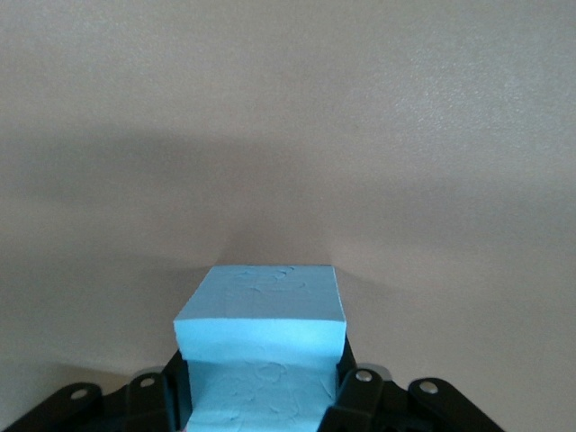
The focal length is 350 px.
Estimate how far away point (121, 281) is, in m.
0.178
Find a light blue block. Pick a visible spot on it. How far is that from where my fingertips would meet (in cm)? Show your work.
Where the fingertips would meet: at (267, 344), depth ≈ 16.4 cm
Light blue block: at (261, 328), depth ≈ 11.6 cm
Ahead = object depth − fingertip depth = 11.6 − 16.4 = -4.8 cm
Right of the fingertips ≈ 0.1 cm
Down from the fingertips ≈ -2.3 cm
Straight-line distance = √(ahead² + right² + down²) = √((-4.8)² + 0.1² + (-2.3)²) = 5.3 cm
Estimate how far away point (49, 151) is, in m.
0.165
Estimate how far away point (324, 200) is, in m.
0.168
